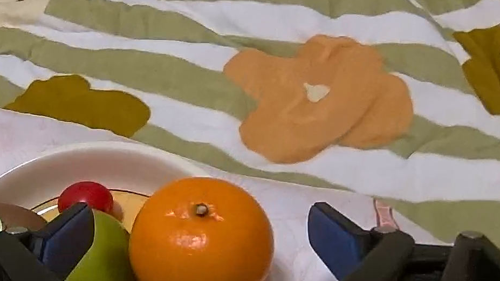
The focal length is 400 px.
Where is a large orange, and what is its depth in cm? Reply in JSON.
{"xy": [200, 245], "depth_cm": 14.4}
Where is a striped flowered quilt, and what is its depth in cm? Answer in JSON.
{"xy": [246, 40], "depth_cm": 65.1}
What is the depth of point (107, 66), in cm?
65.0
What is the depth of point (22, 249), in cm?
8.3
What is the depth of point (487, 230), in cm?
34.7
